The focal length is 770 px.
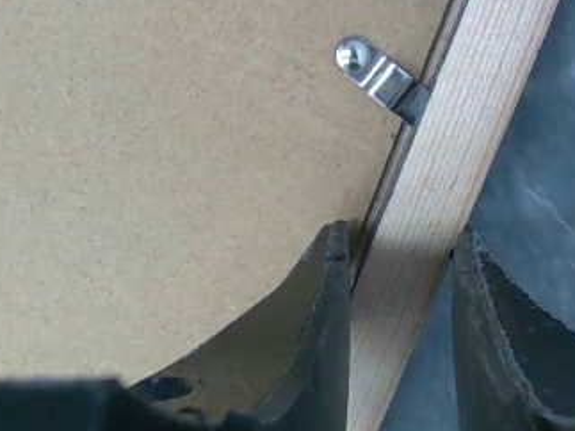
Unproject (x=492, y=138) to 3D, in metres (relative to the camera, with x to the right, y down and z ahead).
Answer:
(0.038, -0.014, 0.138)

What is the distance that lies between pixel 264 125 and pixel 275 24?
20 millimetres

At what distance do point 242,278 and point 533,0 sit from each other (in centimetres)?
8.0

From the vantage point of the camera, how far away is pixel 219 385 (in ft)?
0.26

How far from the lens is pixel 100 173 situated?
6.30 inches

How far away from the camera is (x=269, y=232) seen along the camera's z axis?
0.526 feet

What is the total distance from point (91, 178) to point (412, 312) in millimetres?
85

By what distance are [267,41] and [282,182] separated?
28mm

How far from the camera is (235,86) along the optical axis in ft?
0.50

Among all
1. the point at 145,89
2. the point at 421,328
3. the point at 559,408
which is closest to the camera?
the point at 559,408

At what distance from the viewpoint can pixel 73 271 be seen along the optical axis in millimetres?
167

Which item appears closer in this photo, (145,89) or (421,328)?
(421,328)

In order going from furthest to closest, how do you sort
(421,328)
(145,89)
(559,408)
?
(145,89), (421,328), (559,408)

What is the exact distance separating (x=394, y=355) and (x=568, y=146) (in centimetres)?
8.5

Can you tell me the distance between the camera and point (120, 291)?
0.549 ft

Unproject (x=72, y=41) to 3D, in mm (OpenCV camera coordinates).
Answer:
(-40, -33, 153)

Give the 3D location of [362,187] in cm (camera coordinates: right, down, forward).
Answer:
(1.6, -0.6, 15.5)

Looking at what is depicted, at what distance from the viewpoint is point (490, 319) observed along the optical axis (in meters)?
0.10

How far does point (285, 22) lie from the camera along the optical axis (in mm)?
147

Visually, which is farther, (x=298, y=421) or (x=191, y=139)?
(x=191, y=139)

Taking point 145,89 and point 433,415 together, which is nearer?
point 433,415

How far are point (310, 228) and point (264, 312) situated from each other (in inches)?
2.27

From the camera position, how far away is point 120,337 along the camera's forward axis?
170 mm
